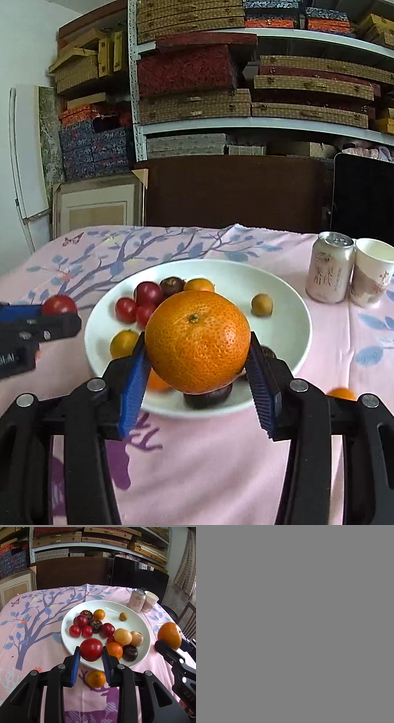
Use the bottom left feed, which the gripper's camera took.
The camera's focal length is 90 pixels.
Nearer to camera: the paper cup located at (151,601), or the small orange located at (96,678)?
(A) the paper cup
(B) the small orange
B

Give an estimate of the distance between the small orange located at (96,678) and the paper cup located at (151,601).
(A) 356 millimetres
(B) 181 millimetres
A

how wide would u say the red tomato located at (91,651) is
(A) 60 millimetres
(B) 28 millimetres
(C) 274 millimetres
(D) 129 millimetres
B

